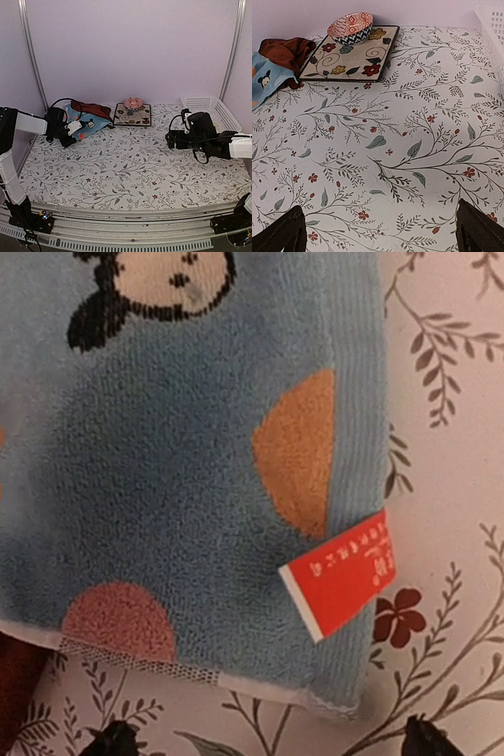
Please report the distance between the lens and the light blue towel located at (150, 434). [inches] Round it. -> 5
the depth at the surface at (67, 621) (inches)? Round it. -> 6
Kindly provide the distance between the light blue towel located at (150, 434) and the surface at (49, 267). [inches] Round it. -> 3
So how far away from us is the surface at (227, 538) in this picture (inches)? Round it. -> 5
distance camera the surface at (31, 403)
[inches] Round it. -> 5
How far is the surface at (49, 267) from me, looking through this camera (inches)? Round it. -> 5
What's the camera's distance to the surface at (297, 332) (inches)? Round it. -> 5
